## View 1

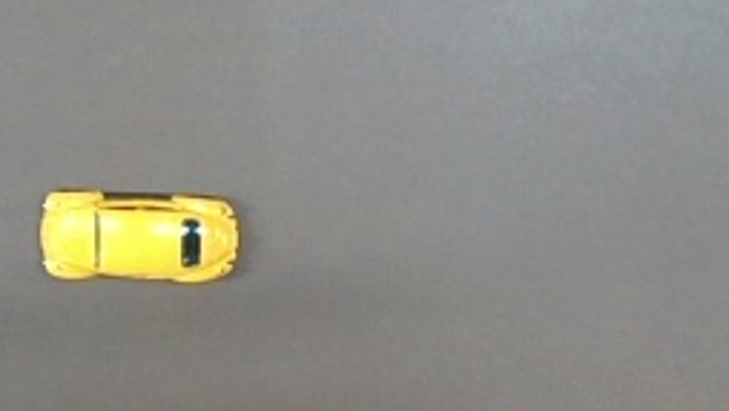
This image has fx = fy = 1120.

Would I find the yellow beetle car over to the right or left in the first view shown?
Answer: left
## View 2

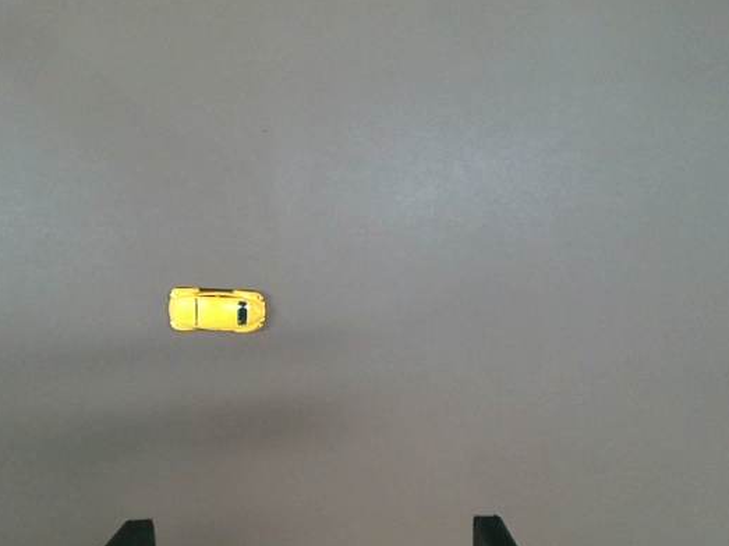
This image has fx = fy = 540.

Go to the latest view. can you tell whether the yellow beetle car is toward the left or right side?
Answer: left
